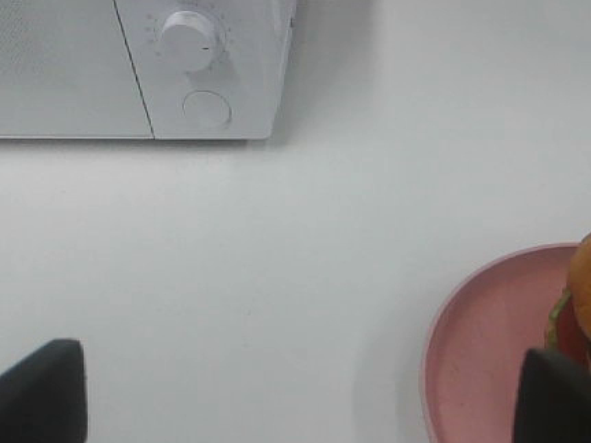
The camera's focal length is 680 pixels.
Q1. please estimate depth for point 413,140
A1. I'd estimate 52.3 centimeters.

Q2. What's the z-distance of point 427,436 from the camera?
A2. Roughly 35.9 centimeters.

Q3. Looking from the camera, how much further away is point 560,43 than the round pink plate @ 487,370?
A3. About 22.6 centimeters further away.

Q4. Estimate depth: point 519,185.
A4. Close to 47.9 centimeters.

Q5. Report the depth value at point 525,199.
A5. Roughly 47.1 centimeters.

